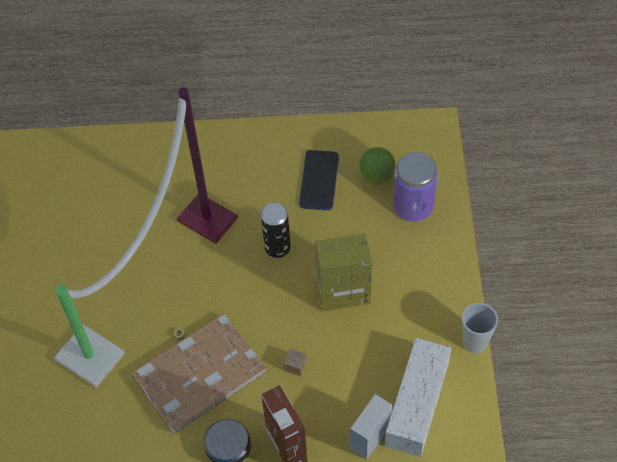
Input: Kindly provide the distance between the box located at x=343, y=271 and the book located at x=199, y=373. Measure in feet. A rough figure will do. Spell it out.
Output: one foot
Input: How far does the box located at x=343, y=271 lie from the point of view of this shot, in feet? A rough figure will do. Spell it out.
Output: seven feet
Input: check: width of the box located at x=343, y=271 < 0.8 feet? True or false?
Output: true
